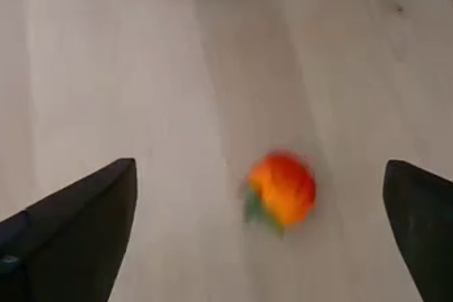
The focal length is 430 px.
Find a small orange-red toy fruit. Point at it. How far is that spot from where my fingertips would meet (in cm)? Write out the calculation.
Where the fingertips would meet: at (263, 179), depth ≈ 11.0 cm
Small orange-red toy fruit: at (281, 188), depth ≈ 17.8 cm
Ahead = object depth − fingertip depth = 17.8 − 11.0 = 6.8 cm
Right of the fingertips ≈ 1.4 cm
Down from the fingertips ≈ 1.6 cm
Straight-line distance = √(ahead² + right² + down²) = √(6.8² + 1.4² + 1.6²) = 7.1 cm
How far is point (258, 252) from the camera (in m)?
0.197
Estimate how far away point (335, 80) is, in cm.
22.4
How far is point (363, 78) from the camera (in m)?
0.224
